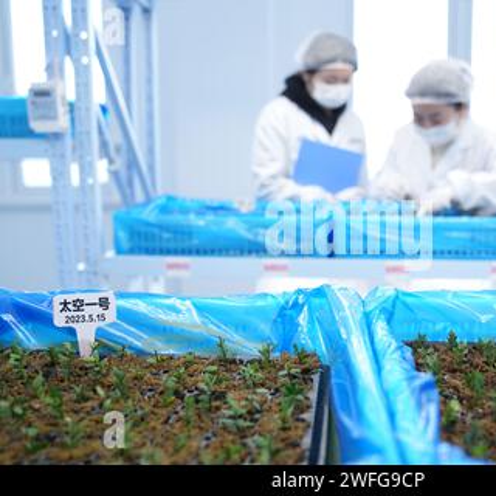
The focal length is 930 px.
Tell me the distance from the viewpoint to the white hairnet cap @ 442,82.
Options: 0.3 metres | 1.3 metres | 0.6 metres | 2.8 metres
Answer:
2.8 metres
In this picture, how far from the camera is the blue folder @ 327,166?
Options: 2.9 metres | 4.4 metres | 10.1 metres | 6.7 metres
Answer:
2.9 metres
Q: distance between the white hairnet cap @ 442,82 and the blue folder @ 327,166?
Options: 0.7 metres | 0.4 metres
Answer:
0.4 metres
